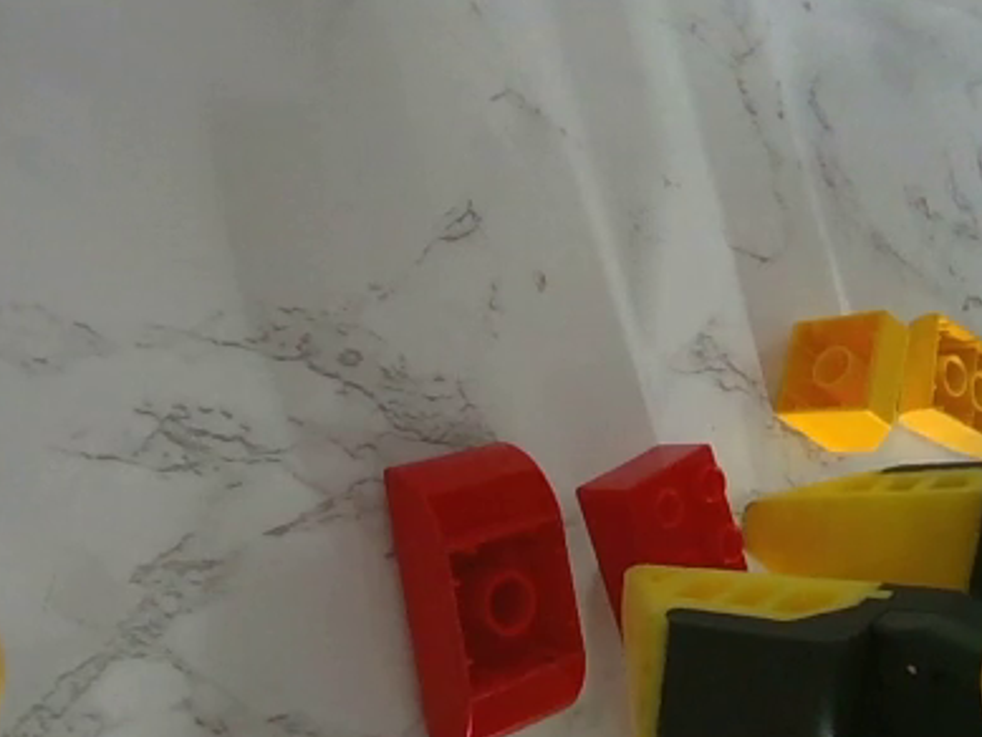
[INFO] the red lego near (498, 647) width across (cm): 3.6
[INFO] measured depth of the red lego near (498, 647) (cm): 20.5
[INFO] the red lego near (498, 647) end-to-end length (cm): 5.9
